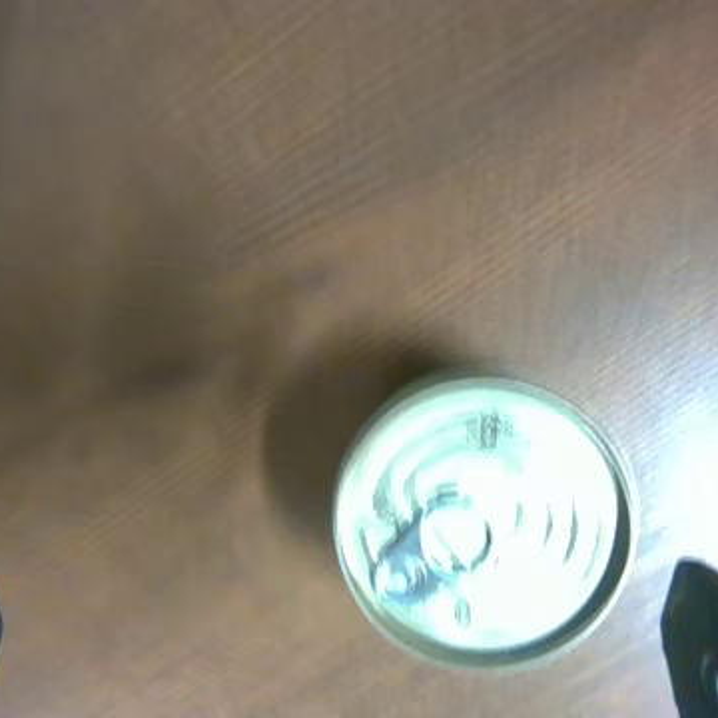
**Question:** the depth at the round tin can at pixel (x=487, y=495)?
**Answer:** ~16.7 centimetres

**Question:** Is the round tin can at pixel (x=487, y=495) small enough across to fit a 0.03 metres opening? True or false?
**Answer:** false

